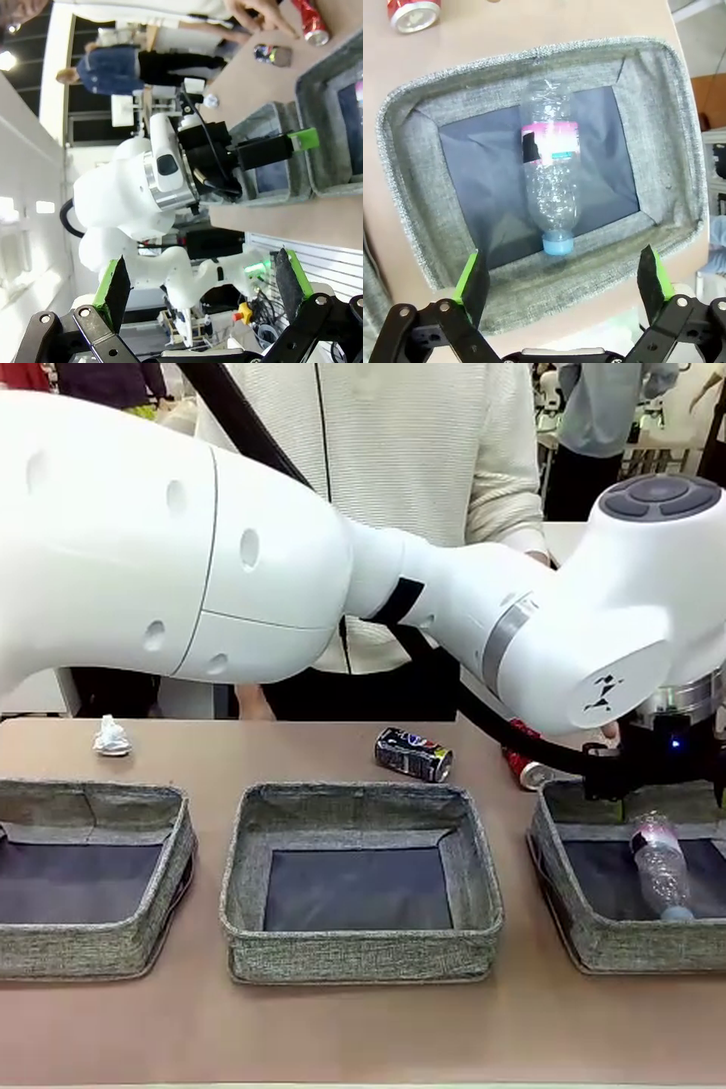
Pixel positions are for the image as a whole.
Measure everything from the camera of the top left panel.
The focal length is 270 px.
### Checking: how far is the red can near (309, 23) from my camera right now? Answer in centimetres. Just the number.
44.7

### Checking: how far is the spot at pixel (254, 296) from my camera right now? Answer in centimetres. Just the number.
104.6

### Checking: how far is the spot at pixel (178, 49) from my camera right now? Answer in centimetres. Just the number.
307.4

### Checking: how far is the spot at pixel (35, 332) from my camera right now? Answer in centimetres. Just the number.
8.3

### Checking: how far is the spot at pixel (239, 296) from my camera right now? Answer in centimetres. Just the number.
289.1

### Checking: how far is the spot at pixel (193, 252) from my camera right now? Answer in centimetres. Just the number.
213.7

